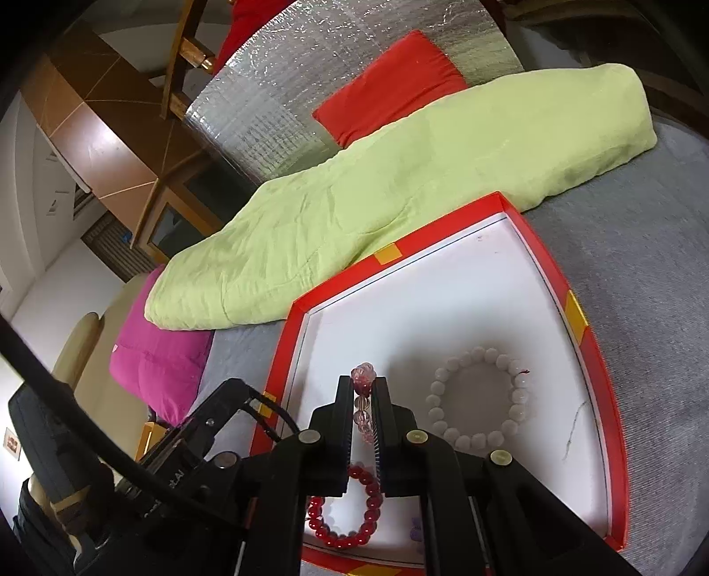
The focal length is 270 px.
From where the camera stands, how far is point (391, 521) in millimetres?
130

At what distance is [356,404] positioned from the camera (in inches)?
4.92

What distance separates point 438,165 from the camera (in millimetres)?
251

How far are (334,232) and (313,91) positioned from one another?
0.650 metres

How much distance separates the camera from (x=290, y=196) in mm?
440

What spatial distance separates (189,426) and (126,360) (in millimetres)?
601

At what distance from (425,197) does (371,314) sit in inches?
5.20

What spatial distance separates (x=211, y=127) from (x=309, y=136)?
37.1 centimetres

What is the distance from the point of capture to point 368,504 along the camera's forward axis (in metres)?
0.140

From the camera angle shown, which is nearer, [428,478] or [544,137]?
[428,478]

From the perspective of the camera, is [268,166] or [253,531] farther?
[268,166]

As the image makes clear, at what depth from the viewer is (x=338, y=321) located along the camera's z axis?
11.56 inches

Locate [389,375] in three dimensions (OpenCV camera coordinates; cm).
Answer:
(2.3, 4.8, 20.5)

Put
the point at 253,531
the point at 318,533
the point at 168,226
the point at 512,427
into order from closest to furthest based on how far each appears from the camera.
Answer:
1. the point at 253,531
2. the point at 512,427
3. the point at 318,533
4. the point at 168,226

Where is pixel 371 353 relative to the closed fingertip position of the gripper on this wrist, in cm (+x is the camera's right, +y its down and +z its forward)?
(0.9, -0.1, 10.3)

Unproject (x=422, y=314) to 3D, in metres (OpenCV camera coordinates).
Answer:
(0.052, 0.002, 0.221)

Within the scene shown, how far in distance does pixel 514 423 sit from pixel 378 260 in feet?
0.662

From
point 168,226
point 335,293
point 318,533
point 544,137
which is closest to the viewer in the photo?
point 318,533

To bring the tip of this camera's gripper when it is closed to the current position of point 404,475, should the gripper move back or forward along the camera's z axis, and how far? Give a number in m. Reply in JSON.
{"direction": "back", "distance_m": 0.063}

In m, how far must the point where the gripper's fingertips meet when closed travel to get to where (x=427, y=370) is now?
0.073

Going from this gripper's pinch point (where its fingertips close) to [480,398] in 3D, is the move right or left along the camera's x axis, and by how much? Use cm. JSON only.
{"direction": "right", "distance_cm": 7.2}

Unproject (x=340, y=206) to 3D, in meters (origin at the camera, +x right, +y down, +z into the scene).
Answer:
(-0.022, -0.124, 0.304)

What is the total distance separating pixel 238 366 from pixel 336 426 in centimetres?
36.8

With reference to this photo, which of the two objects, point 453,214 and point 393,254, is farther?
point 393,254

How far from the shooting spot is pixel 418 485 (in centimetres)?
6.5

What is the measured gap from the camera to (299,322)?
329 mm

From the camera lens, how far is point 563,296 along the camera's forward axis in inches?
5.01
